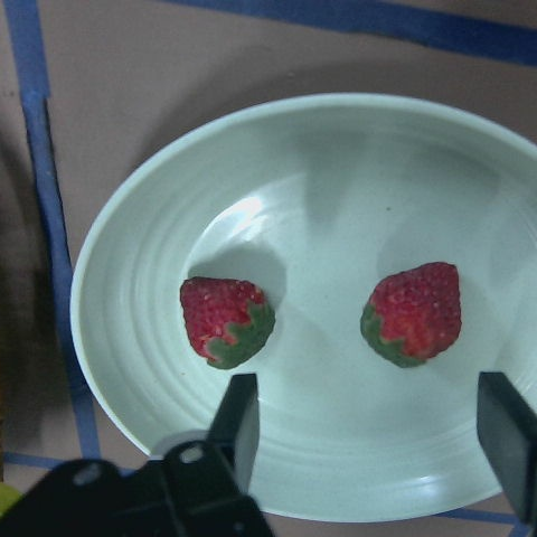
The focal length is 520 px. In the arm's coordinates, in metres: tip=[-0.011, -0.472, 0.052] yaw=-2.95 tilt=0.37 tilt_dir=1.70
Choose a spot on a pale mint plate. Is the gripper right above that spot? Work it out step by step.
Pale mint plate: at (316, 196)
Spot straight below the gripper: (367, 328)
Offset right in the image ≈ -0.017 m
Offset up in the image ≈ 0.046 m
Image right, in the arm's axes = (cos(yaw), sin(yaw)) = (cos(-2.95), sin(-2.95)) = (-0.982, -0.190)
Image up, in the arm's axes = (-sin(yaw), cos(yaw)) = (0.190, -0.982)
Move = offset right · image right + offset up · image up = -0.017 · (-0.982, -0.190) + 0.046 · (0.190, -0.982) = (0.025, -0.042) m
Goal = tip + move = (-0.011, -0.472) + (0.025, -0.042) = (0.014, -0.514) m
Distance to move = √(0.025² + (-0.042)²) = 0.049 m
Lined up (within 0.02 m)? 0.049 ≥ 0.02, so no
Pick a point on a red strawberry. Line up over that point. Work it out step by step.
Red strawberry: at (410, 323)
Spot straight below the gripper: (367, 328)
Offset right in the image ≈ 0.015 m
Offset up in the image ≈ 0.007 m
Image right, in the arm's axes = (cos(yaw), sin(yaw)) = (cos(-2.95), sin(-2.95)) = (-0.982, -0.190)
Image up, in the arm's axes = (-sin(yaw), cos(yaw)) = (0.190, -0.982)
Move = offset right · image right + offset up · image up = 0.015 · (-0.982, -0.190) + 0.007 · (0.190, -0.982) = (-0.013, -0.010) m
Goal = tip + move = (-0.011, -0.472) + (-0.013, -0.010) = (-0.024, -0.482) m
Distance to move = √((-0.013)² + (-0.010)²) = 0.016 m
Lined up before the move (within 0.02 m)? 0.016 < 0.02, so yes
